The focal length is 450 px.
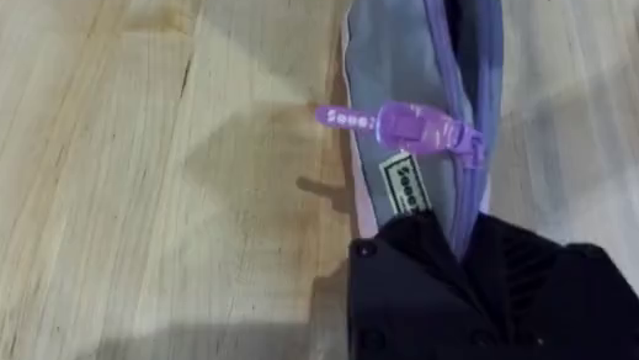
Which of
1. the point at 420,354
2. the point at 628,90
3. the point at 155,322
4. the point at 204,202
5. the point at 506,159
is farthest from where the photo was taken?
the point at 628,90

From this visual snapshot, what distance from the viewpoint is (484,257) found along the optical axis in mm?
161

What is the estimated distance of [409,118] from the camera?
172 millimetres

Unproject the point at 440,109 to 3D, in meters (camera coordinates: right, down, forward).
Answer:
(0.049, -0.029, 0.182)

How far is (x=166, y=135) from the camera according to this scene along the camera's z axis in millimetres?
278

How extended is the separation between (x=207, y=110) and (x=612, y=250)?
0.879 feet

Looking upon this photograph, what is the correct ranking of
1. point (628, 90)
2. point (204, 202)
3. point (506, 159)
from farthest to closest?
point (628, 90) > point (506, 159) > point (204, 202)

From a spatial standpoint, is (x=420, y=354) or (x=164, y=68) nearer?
(x=420, y=354)

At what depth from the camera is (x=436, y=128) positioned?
17.2 cm

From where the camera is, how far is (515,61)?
12.70 inches

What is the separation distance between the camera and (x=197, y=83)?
11.57 inches

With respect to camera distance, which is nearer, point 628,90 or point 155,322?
point 155,322

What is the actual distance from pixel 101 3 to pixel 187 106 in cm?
10.1

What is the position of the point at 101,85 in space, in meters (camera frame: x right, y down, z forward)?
(-0.136, -0.059, 0.288)

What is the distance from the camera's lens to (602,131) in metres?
0.305

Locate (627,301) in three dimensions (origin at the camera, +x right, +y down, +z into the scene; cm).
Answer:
(9.0, 3.5, 12.6)

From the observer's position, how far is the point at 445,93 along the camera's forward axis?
0.180 metres

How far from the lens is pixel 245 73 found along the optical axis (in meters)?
0.299

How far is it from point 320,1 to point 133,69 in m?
0.138

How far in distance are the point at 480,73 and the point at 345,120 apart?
57 millimetres

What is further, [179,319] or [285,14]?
[285,14]

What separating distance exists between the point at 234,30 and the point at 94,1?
0.312 feet
